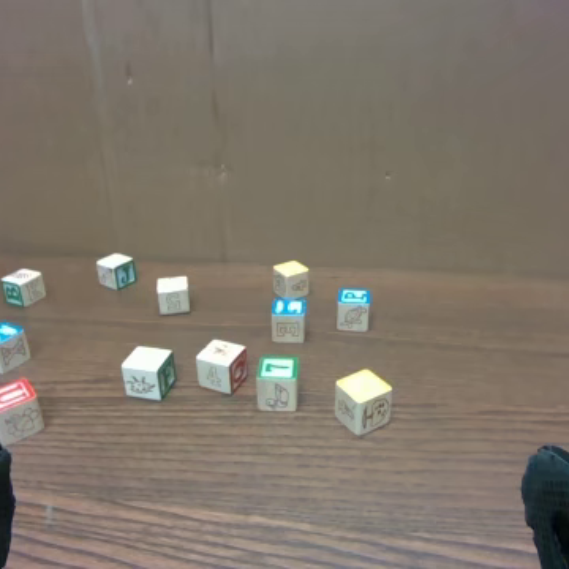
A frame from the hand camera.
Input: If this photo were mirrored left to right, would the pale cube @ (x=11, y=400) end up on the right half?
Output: Yes.
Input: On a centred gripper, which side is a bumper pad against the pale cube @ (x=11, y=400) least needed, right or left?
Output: Right.
